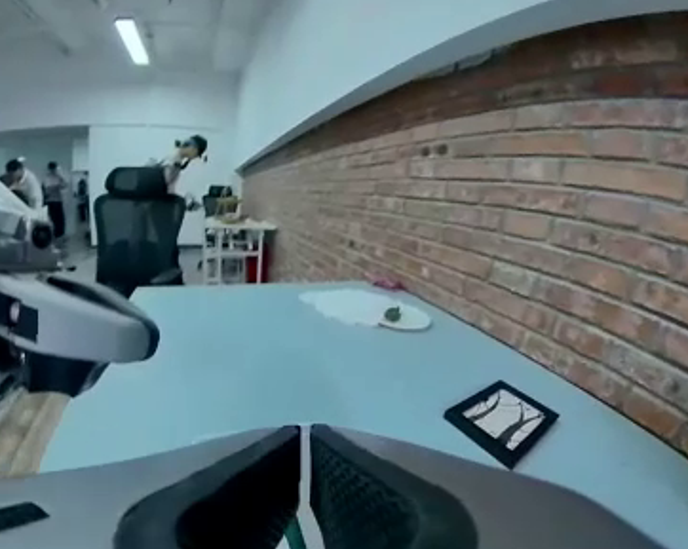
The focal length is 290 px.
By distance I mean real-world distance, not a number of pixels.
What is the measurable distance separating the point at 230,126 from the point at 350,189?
385.1 centimetres

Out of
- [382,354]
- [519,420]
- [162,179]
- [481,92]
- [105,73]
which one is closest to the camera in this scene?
[519,420]

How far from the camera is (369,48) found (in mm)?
838

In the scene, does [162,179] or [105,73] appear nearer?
[162,179]

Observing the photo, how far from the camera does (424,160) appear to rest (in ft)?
2.796

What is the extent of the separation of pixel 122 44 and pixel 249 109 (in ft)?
8.791

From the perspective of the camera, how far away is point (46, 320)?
0.101m

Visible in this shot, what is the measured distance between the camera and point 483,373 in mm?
490

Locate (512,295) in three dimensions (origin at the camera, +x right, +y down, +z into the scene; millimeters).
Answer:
(378, 44, 610)

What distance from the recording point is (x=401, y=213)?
96.1 centimetres

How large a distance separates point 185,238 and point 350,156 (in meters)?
3.533

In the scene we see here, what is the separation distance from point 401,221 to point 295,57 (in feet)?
4.492

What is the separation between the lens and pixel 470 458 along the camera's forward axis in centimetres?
29.6

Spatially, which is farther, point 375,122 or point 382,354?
point 375,122

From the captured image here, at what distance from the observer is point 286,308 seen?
2.212 feet

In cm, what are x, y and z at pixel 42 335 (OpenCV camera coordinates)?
(-15.6, 3.1, 10.0)

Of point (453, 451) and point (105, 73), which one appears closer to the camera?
point (453, 451)

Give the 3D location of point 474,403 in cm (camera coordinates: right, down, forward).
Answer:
(19.3, 18.5, 38.5)

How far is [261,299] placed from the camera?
70.8 centimetres

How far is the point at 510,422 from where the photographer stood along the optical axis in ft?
1.143

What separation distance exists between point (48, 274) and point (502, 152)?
802mm

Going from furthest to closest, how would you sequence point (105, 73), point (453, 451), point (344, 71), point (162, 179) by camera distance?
point (105, 73) → point (162, 179) → point (344, 71) → point (453, 451)

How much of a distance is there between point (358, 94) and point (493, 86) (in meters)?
0.524
